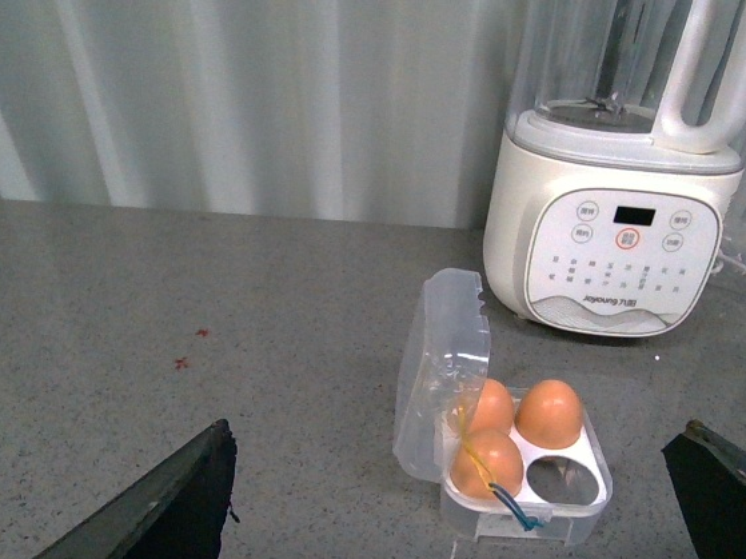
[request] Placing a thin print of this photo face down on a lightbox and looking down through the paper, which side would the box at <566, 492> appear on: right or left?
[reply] left
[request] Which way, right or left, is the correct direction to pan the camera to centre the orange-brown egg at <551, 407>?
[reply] right
